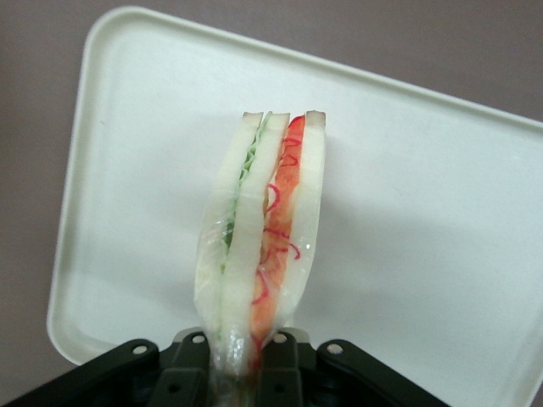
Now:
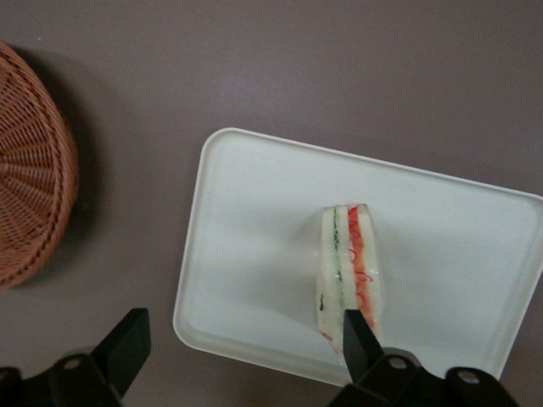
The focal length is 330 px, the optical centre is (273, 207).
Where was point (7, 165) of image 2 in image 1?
out of view
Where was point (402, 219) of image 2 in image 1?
[404, 176]
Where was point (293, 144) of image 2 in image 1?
[239, 46]
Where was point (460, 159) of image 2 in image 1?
[498, 85]
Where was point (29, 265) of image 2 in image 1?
out of view
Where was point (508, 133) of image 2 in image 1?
out of view
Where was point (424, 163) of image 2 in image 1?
[444, 88]
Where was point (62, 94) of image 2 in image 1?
out of view
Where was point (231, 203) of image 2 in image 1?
[139, 141]
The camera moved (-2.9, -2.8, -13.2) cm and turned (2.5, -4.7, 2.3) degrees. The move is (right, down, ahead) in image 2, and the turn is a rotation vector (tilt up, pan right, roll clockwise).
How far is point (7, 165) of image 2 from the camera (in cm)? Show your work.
Same point in image 1: out of view, so can't triangulate
Depth by eye ≈ 37.9 cm
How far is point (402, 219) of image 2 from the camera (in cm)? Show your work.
Same point in image 1: (404, 176)
Lens distortion: small
Corrected for the turn = (404, 176) rotated by (-2.5, 4.7, -2.3) degrees = (435, 184)
Disparity in y = 184 − 219 = -35 px
Pixels from centre = 184 − 207 = -23 px
Depth = (focal length × move down − pixels from centre × move ahead) / disparity = (330 × (-2.8) − (-23) × (-13.2)) / (-35) = (-924 − 303.6) / (-35) = -1227.6 / (-35) = 35.1 cm
